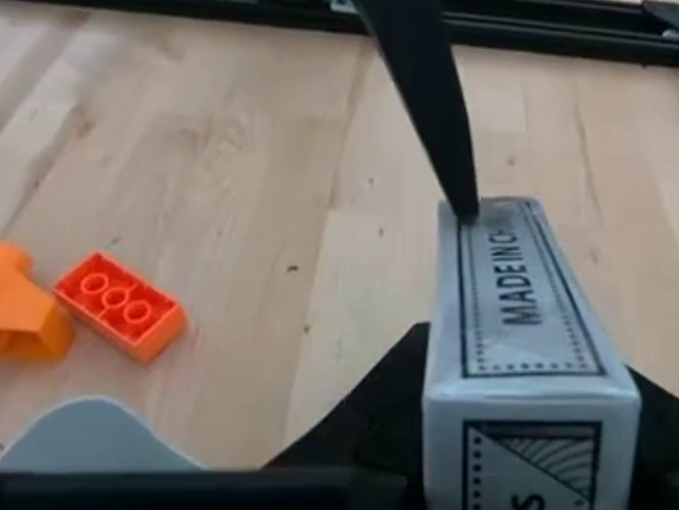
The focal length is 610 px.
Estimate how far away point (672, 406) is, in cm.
7.2
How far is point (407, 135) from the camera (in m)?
0.46
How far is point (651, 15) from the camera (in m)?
0.57
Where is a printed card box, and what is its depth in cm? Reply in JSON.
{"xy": [526, 352], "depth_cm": 5.8}
